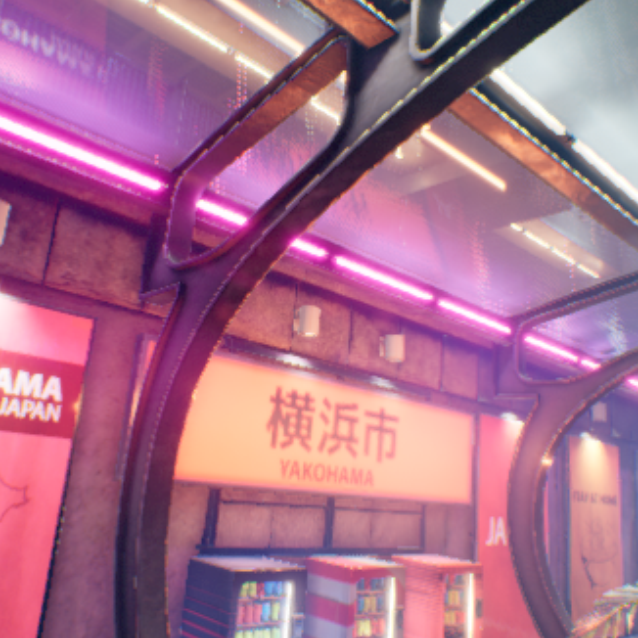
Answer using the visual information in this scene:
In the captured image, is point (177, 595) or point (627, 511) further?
point (627, 511)

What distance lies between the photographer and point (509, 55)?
4.19 metres

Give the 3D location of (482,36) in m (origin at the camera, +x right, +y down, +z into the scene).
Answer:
(1.04, -1.82, 4.07)

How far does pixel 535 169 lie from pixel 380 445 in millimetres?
4940

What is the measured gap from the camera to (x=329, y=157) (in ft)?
16.6

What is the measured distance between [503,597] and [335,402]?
5741mm

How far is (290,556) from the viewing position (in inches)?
341

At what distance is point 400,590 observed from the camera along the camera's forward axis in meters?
8.56

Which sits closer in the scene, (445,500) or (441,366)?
(445,500)

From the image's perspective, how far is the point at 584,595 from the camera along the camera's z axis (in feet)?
45.9

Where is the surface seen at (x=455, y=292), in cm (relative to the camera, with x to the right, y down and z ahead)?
(262, -51, 1228)

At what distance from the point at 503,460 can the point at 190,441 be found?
7277mm

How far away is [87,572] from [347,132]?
5.33 metres

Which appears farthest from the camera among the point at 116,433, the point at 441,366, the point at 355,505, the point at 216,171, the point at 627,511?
the point at 627,511

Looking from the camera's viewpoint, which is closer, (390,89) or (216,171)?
(390,89)

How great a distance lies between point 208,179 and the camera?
267 inches

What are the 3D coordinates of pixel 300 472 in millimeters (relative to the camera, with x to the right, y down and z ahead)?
(-270, 2108, 8603)

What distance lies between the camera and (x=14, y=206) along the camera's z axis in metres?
6.59

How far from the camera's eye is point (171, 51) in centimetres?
1953

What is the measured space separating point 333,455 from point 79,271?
438 cm

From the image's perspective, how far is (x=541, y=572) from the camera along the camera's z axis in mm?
10136

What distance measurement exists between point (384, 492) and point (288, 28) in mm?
12706

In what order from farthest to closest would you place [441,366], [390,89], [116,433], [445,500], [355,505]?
[441,366] > [445,500] > [355,505] > [116,433] > [390,89]
